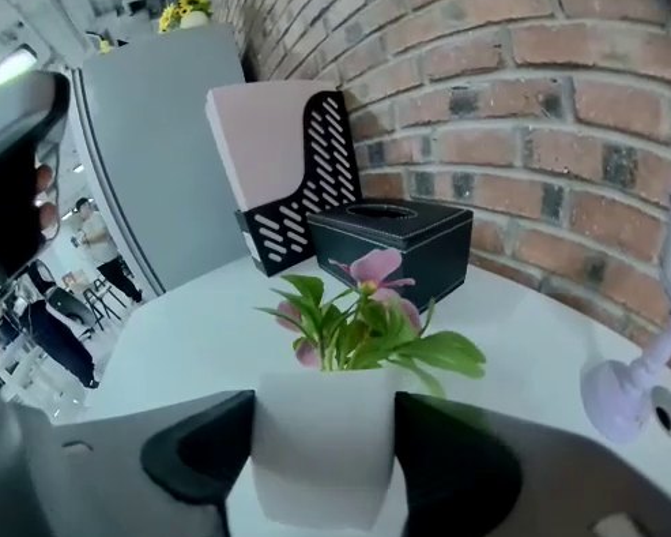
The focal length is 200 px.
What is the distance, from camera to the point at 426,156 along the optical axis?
11.44 inches

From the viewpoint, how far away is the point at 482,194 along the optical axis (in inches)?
9.66

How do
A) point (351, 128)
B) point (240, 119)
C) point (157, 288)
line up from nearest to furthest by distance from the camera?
1. point (240, 119)
2. point (351, 128)
3. point (157, 288)

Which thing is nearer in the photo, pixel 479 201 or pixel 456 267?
pixel 456 267

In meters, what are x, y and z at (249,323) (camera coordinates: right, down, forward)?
(-0.121, 0.077, 0.268)

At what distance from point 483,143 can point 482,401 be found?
0.286m

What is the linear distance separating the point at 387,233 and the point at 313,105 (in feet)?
1.030

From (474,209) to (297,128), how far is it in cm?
31.3

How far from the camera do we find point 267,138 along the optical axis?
0.305 m

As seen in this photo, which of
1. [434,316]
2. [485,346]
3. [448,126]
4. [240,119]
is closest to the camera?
[485,346]

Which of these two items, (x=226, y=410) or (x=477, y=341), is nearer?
(x=226, y=410)

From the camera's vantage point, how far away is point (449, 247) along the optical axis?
205 mm

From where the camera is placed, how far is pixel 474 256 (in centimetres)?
29.0

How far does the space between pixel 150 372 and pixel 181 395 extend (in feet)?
0.314

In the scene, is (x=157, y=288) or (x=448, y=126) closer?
(x=448, y=126)

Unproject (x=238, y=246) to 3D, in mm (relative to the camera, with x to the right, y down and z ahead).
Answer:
(-325, -81, 653)

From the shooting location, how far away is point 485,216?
25.4cm

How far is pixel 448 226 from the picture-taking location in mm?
197

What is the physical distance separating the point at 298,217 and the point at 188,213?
0.414 m

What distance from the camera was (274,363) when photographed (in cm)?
20.0

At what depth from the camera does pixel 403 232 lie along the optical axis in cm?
18.3

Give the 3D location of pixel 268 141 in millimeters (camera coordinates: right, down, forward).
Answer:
(-107, -214, 307)

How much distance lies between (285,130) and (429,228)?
0.293m
